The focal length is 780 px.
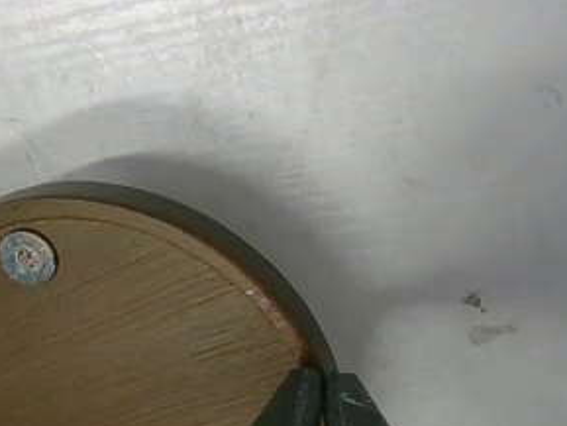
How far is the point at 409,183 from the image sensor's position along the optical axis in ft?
0.517

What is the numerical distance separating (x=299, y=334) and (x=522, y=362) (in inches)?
2.12

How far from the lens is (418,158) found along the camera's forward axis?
0.155 meters

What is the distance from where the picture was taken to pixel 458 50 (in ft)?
0.484

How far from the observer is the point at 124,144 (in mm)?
169

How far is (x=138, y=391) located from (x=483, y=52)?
9.5 centimetres

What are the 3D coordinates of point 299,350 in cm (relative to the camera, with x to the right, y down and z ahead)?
(0.3, 2.6, 14.6)

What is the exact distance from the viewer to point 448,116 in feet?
0.498

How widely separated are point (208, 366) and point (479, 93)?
0.245 ft

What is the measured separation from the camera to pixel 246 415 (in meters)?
0.154

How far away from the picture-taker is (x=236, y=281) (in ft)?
0.475

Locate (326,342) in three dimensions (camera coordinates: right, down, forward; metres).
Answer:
(0.009, 0.028, 0.165)

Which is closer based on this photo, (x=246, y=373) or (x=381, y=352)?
(x=246, y=373)

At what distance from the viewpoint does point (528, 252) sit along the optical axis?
15.6cm

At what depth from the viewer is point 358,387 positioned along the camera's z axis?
129 millimetres

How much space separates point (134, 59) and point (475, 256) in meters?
0.080

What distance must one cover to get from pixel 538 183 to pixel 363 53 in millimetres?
43

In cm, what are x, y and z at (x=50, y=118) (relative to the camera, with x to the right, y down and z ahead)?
(-4.9, -2.0, 17.1)

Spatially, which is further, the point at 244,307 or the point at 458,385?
the point at 458,385

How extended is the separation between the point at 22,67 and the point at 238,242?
6.0 cm
